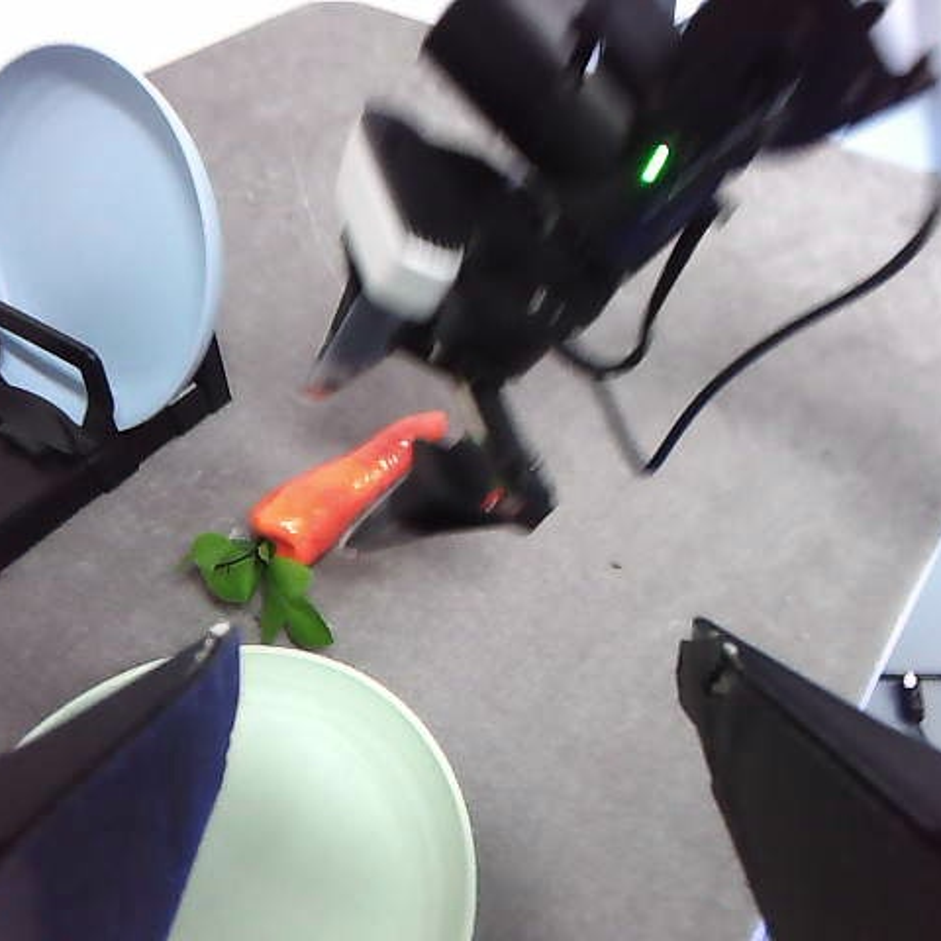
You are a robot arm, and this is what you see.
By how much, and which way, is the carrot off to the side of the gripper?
Centering the tool tip on the carrot calls for a sideways translation of 7.7 cm to the left.
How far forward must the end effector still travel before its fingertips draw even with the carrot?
The fingertips would draw even with the carrot after a forward move of 28.9 cm.
